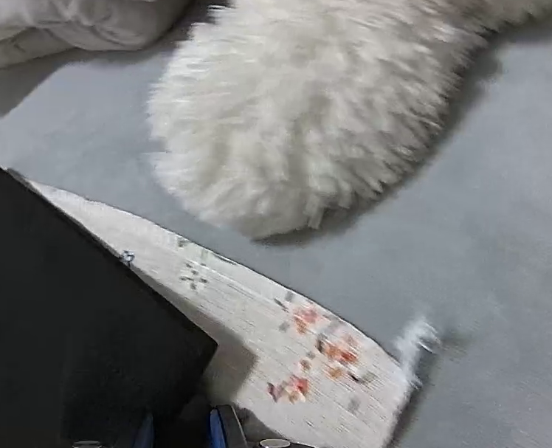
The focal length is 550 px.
Checking: how far is the white plush toy at (x=336, y=21) from my camera right now, in centimetres? Just the number.

13.2

The floral mat at (x=309, y=346) or the surface at (x=82, y=184), which one's closer?

floral mat at (x=309, y=346)

Given 30cm, is the surface at (x=427, y=257) nearer the camera than that? Yes or no?

yes

Which is more close to camera, the surface at (x=56, y=97) or the surface at (x=244, y=201)?

surface at (x=244, y=201)

How far from the camera would you say the surface at (x=334, y=167) is, in centimetres? Just the number.

13.2

is the surface at (x=177, y=246) closer than 37cm to the camera
Yes or no?

yes

